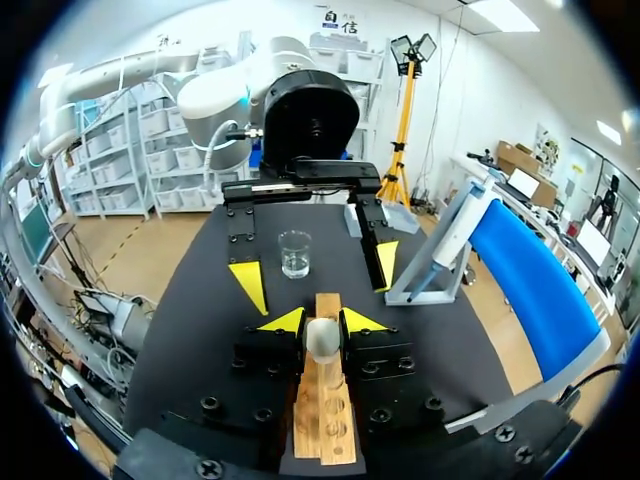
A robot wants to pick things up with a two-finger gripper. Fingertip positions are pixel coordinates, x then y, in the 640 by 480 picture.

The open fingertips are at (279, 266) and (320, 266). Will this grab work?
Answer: No

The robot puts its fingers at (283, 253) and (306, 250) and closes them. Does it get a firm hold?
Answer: No

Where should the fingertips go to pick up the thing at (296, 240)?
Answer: [[274, 252], [315, 251]]

